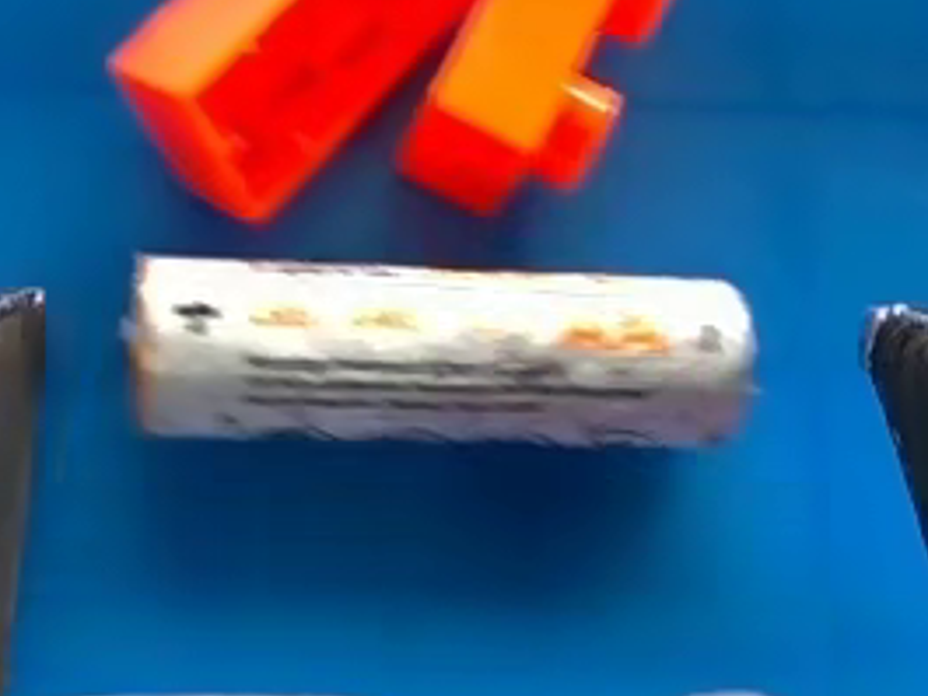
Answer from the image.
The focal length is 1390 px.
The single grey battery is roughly 1.6 cm across.
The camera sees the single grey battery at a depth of 12.4 cm.
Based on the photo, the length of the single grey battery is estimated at 5.6 cm.
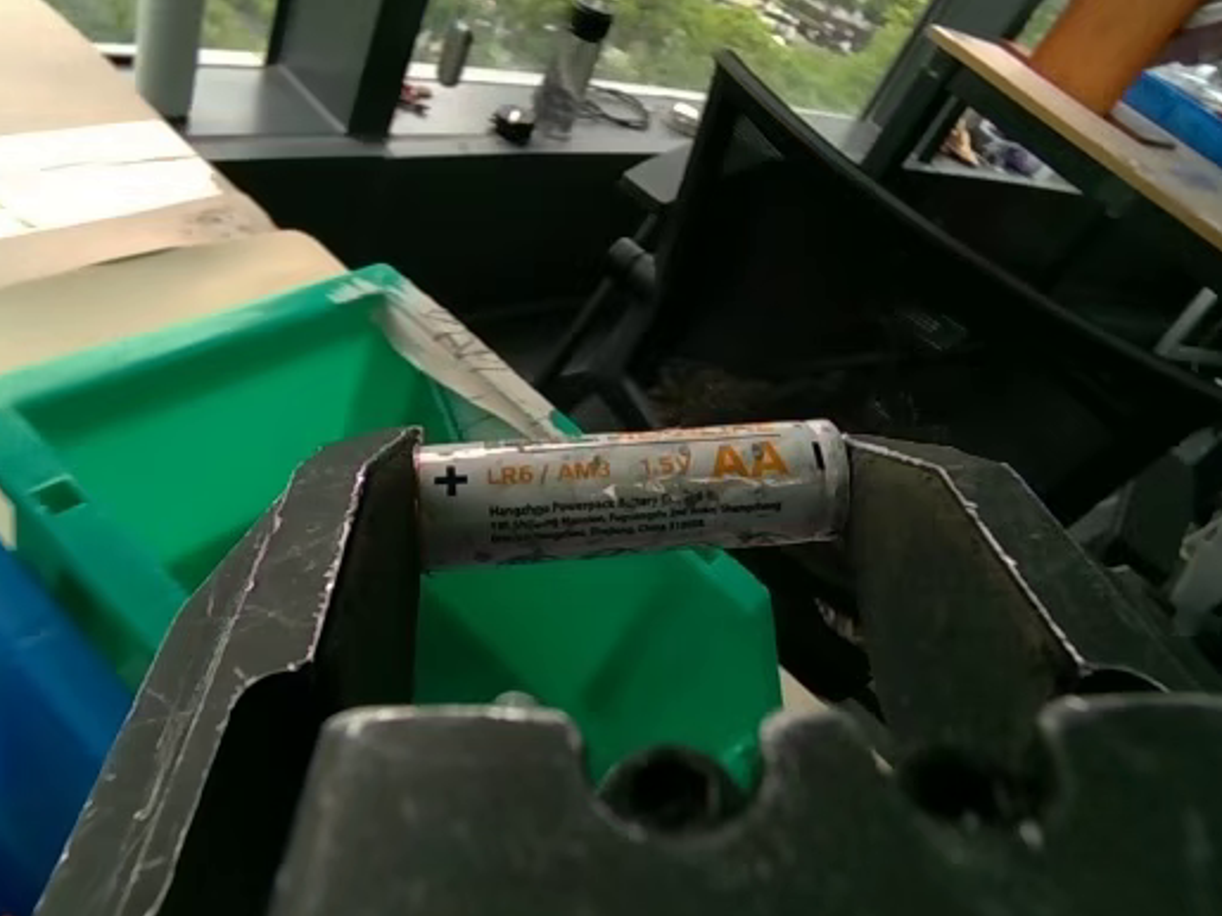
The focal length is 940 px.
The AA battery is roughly 1.3 cm across.
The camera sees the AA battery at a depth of 10.1 cm.
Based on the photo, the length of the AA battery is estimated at 4.6 cm.
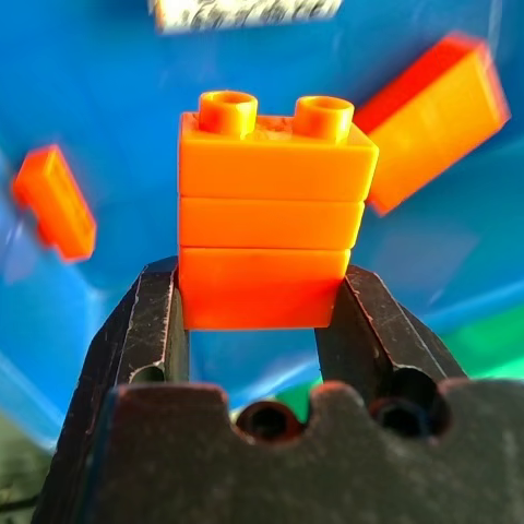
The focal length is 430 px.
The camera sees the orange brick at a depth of 8.0 cm.
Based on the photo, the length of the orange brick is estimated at 3.4 cm.
